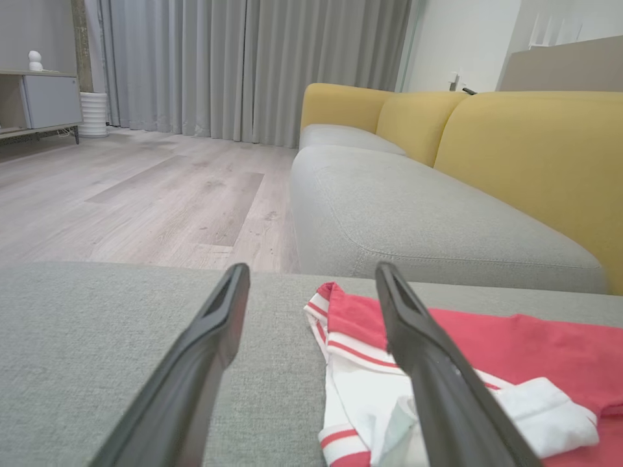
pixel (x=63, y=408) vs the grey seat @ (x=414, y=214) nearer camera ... pixel (x=63, y=408)
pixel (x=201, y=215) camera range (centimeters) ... 141.9
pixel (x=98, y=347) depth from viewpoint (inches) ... 8.3
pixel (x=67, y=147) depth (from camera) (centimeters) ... 226.0
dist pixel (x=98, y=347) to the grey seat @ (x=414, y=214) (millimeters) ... 557
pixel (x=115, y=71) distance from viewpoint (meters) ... 3.155
